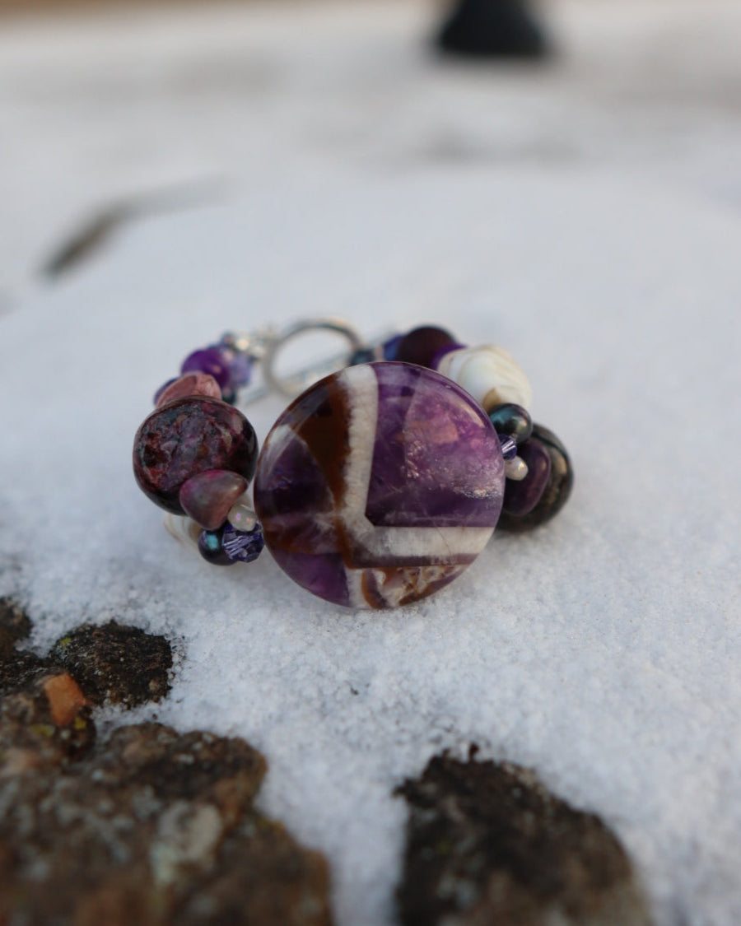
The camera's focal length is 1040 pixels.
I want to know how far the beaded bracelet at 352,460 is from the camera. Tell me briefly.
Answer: That's 5.9 inches.
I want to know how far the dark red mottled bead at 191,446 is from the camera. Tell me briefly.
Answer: That's 6.2 inches.
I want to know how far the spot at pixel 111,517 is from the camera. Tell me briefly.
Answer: That's 7.0 inches.
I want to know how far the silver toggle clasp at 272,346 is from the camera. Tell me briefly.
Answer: That's 7.7 inches.
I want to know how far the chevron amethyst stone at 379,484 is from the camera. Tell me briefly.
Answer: That's 5.9 inches.
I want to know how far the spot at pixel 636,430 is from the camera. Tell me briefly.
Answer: That's 7.5 inches.
